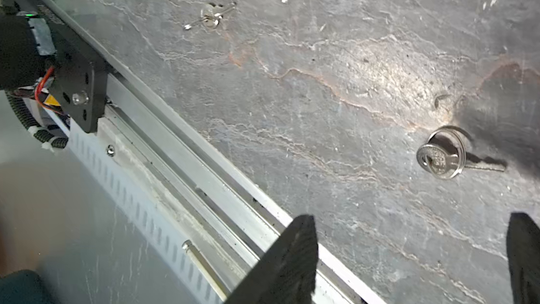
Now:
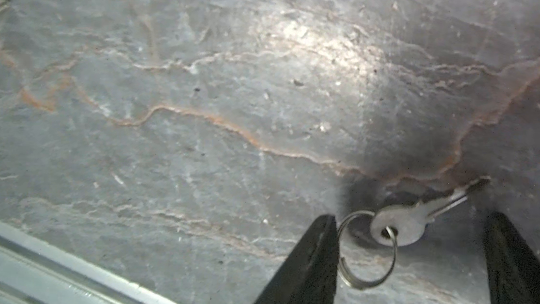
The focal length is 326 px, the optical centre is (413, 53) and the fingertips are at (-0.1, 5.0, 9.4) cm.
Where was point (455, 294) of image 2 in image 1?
[446, 221]
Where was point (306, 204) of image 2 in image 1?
[360, 140]
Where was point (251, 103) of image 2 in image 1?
[339, 70]
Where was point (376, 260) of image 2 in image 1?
[398, 186]
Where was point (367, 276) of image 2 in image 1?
[391, 198]
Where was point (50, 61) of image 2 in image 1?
[245, 38]
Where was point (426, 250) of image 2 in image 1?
[428, 183]
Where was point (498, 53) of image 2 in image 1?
[476, 50]
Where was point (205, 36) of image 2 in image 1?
[322, 29]
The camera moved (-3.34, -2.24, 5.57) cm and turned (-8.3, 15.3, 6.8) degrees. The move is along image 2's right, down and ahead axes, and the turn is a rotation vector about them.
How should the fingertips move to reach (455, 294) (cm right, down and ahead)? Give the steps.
Match in image 1: (446, 221)
Lens distortion: small
With the camera's turn undone = (446, 221) rotated by (8.3, -15.3, -6.8) degrees = (375, 165)
Shift in y = 165 - 294 = -129 px
Pixels from centre = 165 - 53 = 112 px
Depth = (focal length * move down - pixels from centre * move ahead) / shift = (326 * (-2.24) - 112 * 5.57) / (-129) = (-730.24 - 623.84) / (-129) = -1354.08 / (-129) = 10.5 cm
Right of the camera ≈ 1.3 cm
Down from the camera ≈ 7.3 cm
From the fingertips = (right, down, depth) - fingertips = (1.3, 7.3, 10.5) - (-0.1, 5.0, 9.4) = (1.4, 2.3, 1.1) cm
Between the fingers? no
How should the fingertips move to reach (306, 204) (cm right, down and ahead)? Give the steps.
Match in image 1: (360, 140)
Lens distortion: small
With the camera's turn undone = (360, 140) rotated by (8.3, -15.3, -6.8) degrees = (276, 107)
Shift in y = 107 - 204 = -97 px
Pixels from centre = 107 - 53 = 54 px
Depth = (focal length * move down - pixels from centre * move ahead) / shift = (326 * (-2.24) - 54 * 5.57) / (-97) = (-730.24 - 300.78) / (-97) = -1031.02 / (-97) = 10.6 cm
Right of the camera ≈ -3.5 cm
Down from the camera ≈ 4.6 cm
From the fingertips = (right, down, depth) - fingertips = (-3.5, 4.6, 10.6) - (-0.1, 5.0, 9.4) = (-3.4, -0.4, 1.2) cm
Between the fingers? maybe
